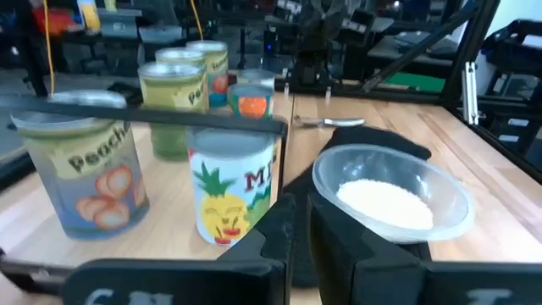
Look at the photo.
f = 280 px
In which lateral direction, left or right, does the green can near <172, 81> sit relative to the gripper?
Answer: Left, I think.
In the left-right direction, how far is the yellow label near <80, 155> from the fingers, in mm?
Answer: Roughly 138 millimetres left.
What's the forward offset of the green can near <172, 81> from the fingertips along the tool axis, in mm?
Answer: About 187 millimetres along the axis.
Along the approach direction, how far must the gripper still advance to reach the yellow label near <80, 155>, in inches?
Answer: 3 inches along the approach axis.
